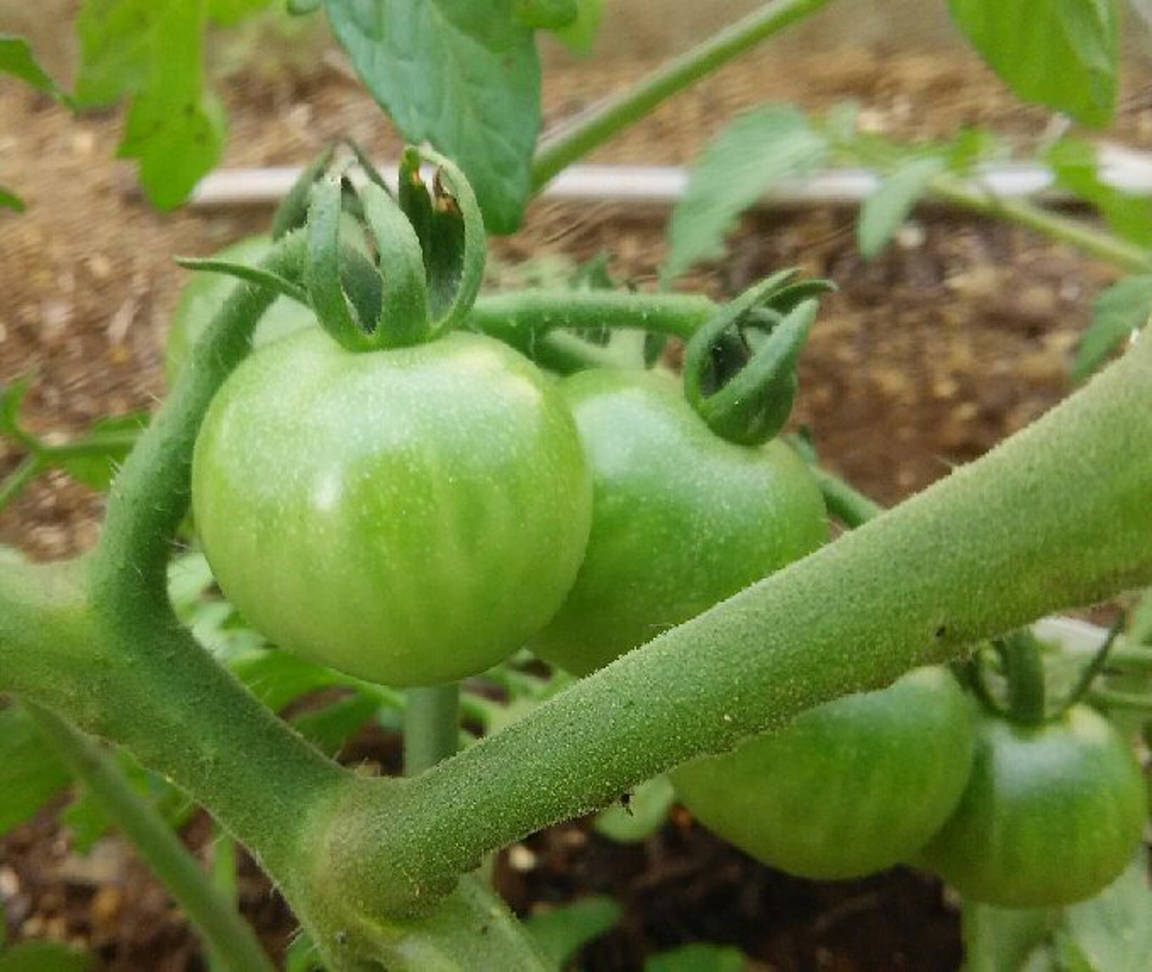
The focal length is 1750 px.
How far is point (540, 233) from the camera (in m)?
0.497
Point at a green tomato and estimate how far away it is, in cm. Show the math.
Position in the image: (392, 504)
Edge pixels: (192, 470), (586, 535)
Size in pixels = sqrt((586 - 192)^2 + (535 - 470)^2) = 399 px
Physical size: about 4.1 cm
Distance = focal length * physical size / size in pixels = 1750 * 4.1 / 399 = 18.0 cm
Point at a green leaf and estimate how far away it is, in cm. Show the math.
Position in the image: (738, 178)
Edge pixels: (664, 277), (801, 114)
Size in pixels = sqrt((801 - 664)^2 + (277 - 114)^2) = 213 px
Physical size: about 4.3 cm
Distance = focal length * physical size / size in pixels = 1750 * 4.3 / 213 = 35.3 cm
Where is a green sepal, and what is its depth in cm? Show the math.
Position in the image: (445, 236)
Edge pixels: (428, 150), (462, 323)
Size in pixels = sqrt((462 - 428)^2 + (323 - 150)^2) = 176 px
Physical size: about 2.0 cm
Distance = focal length * physical size / size in pixels = 1750 * 2.0 / 176 = 19.9 cm
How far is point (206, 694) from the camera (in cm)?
19.9
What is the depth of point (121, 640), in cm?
19.6
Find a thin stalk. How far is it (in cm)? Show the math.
Position in the image: (430, 726)
Edge pixels: (416, 776), (443, 686)
Size in pixels = sqrt((443 - 416)^2 + (776 - 686)^2) = 94 px
Physical size: about 1.3 cm
Distance = focal length * physical size / size in pixels = 1750 * 1.3 / 94 = 24.2 cm
